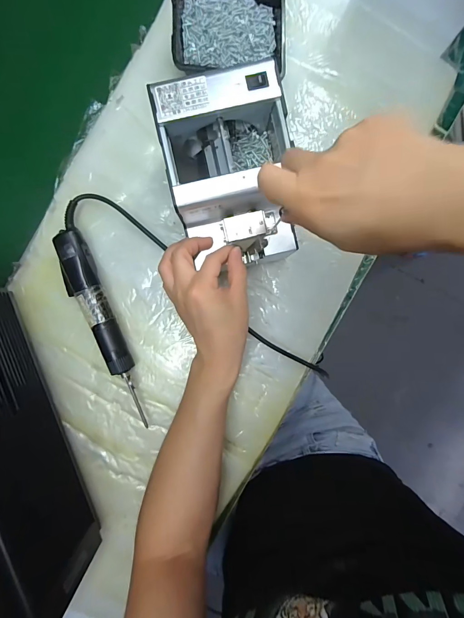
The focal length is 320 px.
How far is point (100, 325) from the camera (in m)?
0.41
